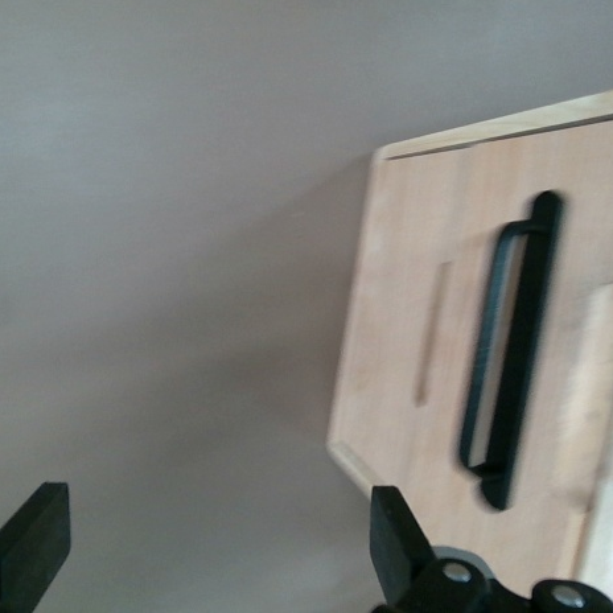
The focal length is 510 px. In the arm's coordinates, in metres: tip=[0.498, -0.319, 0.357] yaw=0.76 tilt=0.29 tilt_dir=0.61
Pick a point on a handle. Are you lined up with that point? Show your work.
Handle: at (510, 354)
Going straight down, the gripper lands at: (138, 288)
Gap right in the image ≈ 0.203 m
Gap up in the image ≈ -0.012 m
Image right, in the arm's axes = (cos(yaw), sin(yaw)) = (cos(0.76), sin(0.76)) = (0.725, 0.689)
Image up, in the arm's axes = (-sin(yaw), cos(yaw)) = (-0.689, 0.725)
Move = gap right × image right + gap up × image up = 0.203 × (0.725, 0.689) + (-0.012) × (-0.689, 0.725) = (0.155, 0.131) m
Goal = tip + move = (0.498, -0.319) + (0.155, 0.131) = (0.653, -0.188) m
Distance to move = √(0.155² + 0.131²) = 0.203 m
Lined up (within 0.02 m)? 0.203 ≥ 0.02, so no
